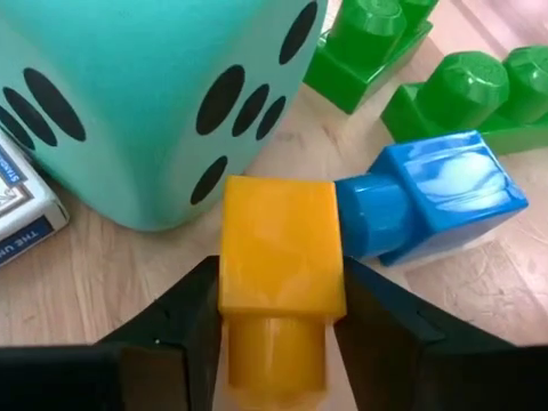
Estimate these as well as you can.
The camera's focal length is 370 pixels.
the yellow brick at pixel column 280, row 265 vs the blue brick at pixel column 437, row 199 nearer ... the yellow brick
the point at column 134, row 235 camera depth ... 119 mm
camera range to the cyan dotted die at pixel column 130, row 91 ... 64 mm
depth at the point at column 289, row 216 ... 97 mm
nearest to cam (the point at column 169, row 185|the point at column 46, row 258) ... the point at column 169, row 185
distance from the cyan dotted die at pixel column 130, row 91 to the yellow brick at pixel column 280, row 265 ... 51 mm
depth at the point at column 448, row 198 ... 115 mm
